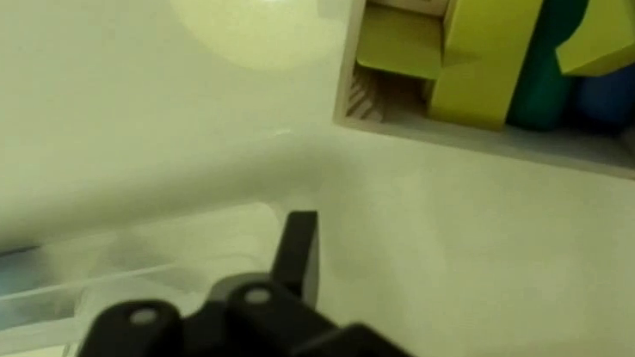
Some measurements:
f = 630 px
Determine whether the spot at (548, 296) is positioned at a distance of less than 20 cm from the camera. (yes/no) No.
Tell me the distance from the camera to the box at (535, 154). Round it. Its depth is about 23 cm.
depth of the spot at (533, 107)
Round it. The camera is 24 cm from the spot at (533, 107).
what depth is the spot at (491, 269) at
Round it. 32 cm, roughly.
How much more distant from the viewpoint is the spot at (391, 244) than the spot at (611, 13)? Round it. It's 11 cm farther away.
